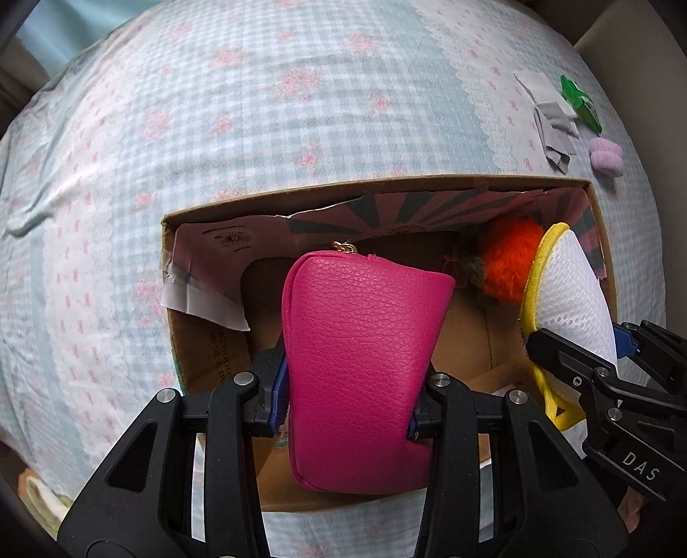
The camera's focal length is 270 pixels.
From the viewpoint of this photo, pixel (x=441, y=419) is 6 centimeters away.
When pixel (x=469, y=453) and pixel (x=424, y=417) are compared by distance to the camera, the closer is pixel (x=469, y=453).
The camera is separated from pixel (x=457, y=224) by 20 centimeters.
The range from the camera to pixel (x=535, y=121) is 25 centimeters.
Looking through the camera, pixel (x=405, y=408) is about 7 centimeters away.
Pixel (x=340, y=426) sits 8 centimeters from the camera.
